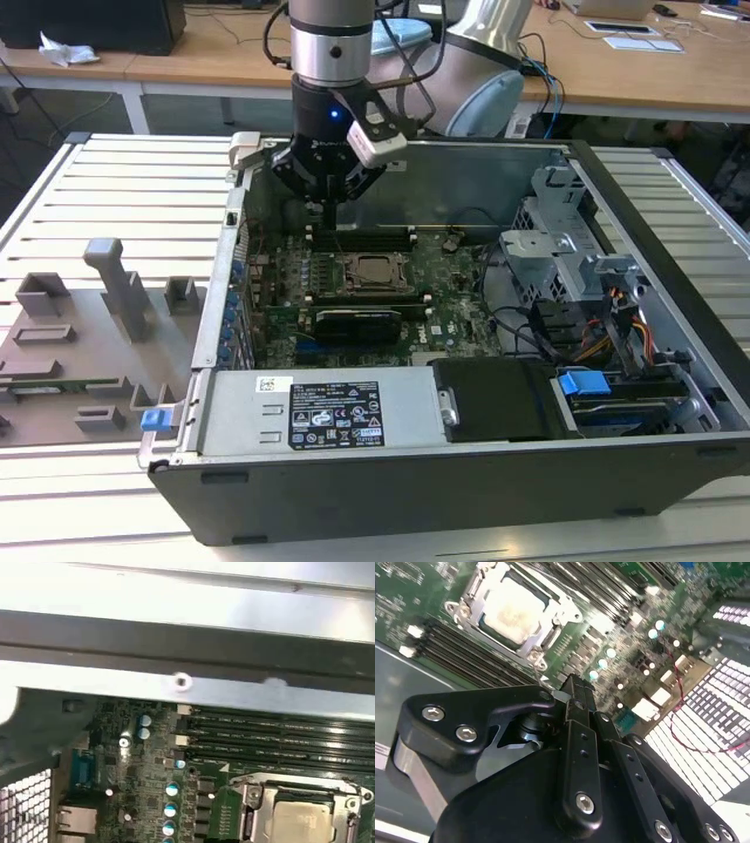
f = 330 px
(1) I'd like the distance from the camera to the case wall at pixel column 184, row 646. Give it in mm. Answer in a sentence.
Solution: The scene depth at the case wall at pixel column 184, row 646 is 81 mm.
(2) If I'm looking through this camera, how far away is the cpu cover at pixel column 342, row 825? Give it in mm. Answer in a sentence.
Solution: From the look of it, the cpu cover at pixel column 342, row 825 is 218 mm from the camera.
(3) Is the surface at column 43, row 827 nearer to the camera than the surface at column 360, row 714, or the other way round? Answer in a sentence.
Solution: Of the surface at column 360, row 714 and the surface at column 43, row 827, the one in front from the camera's view is the surface at column 360, row 714.
(4) the depth at the surface at column 215, row 817? Give it in mm. Answer in a sentence.
Solution: Seen from the camera, the surface at column 215, row 817 lies at a depth of 230 mm.
(5) Which of the two, the surface at column 256, row 823 or the surface at column 277, row 674, is further from the camera? Answer in a sentence.
Solution: Of the surface at column 256, row 823 and the surface at column 277, row 674, the more remote from the camera is the surface at column 256, row 823.
(6) I want to know how far the surface at column 344, row 608 is from the camera. Give it in mm. Answer in a sentence.
Solution: From the lens, the surface at column 344, row 608 is about 78 mm away.
